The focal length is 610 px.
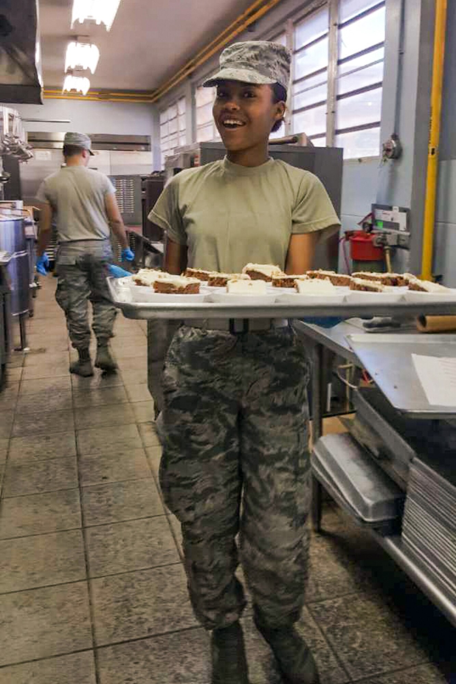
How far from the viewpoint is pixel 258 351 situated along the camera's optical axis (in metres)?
1.46

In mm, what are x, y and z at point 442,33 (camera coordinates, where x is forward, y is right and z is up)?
(3170, 1115, 1604)

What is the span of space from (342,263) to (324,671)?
312cm

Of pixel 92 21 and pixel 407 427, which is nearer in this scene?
pixel 407 427

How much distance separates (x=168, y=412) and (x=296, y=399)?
0.32 m

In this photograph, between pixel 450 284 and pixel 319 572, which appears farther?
pixel 450 284

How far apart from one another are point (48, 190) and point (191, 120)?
507cm

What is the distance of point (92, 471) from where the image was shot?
302cm

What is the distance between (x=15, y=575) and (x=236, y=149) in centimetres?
168

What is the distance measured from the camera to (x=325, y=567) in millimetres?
2209

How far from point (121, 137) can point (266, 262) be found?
33.5 feet

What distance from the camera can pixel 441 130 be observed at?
3268 mm

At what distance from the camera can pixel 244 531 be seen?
1565 mm

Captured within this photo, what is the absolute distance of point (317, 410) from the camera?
2363 millimetres

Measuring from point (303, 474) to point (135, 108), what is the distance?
1086 cm

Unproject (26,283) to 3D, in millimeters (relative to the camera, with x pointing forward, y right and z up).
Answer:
(5438, -1797, 520)

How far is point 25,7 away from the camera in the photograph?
10.6 ft

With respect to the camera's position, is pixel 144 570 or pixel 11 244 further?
pixel 11 244

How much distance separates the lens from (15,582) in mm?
2141

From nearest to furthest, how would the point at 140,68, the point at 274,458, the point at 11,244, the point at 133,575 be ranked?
the point at 274,458, the point at 133,575, the point at 11,244, the point at 140,68

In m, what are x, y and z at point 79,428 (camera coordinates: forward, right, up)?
(3.55, -0.87, -0.51)

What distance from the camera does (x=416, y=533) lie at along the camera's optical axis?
1721mm

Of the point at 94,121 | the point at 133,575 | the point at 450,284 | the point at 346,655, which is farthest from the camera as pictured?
the point at 94,121
